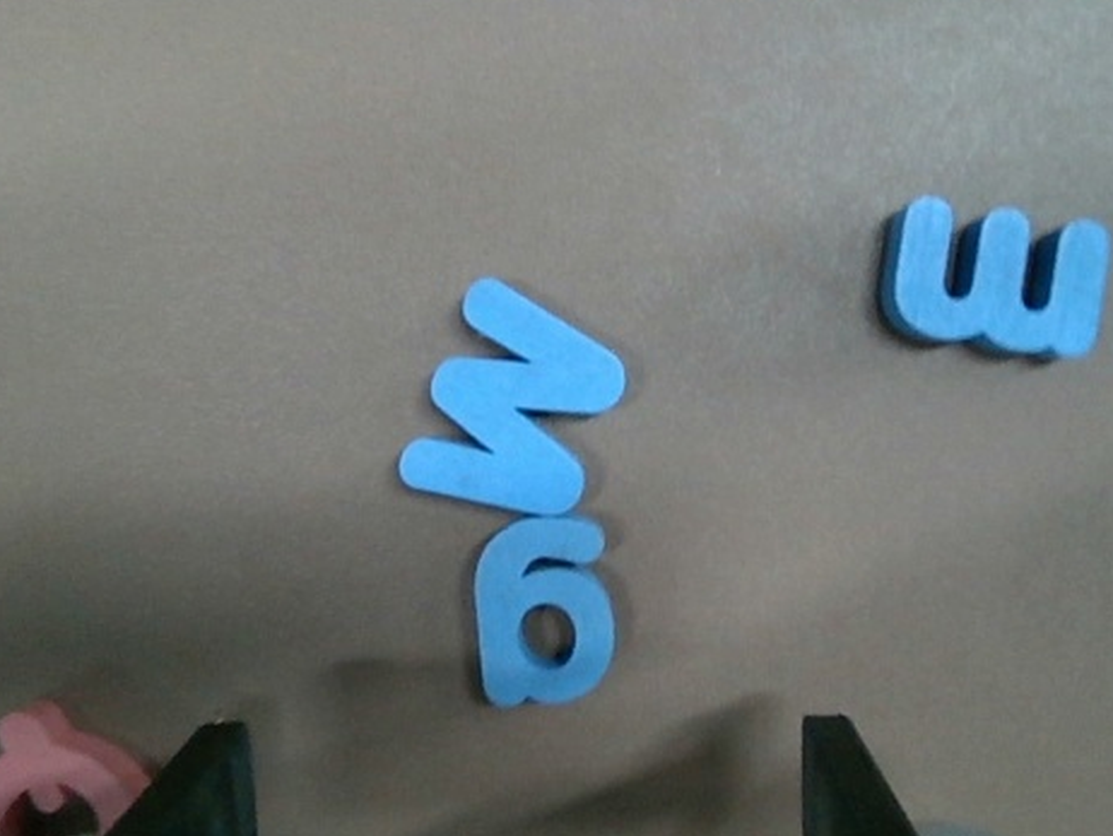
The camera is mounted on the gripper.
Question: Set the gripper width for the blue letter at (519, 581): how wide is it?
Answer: 2.3cm

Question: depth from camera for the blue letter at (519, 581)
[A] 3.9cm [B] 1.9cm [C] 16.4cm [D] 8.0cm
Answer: [C]

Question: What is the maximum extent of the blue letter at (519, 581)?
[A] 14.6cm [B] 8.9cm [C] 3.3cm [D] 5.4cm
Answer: [C]

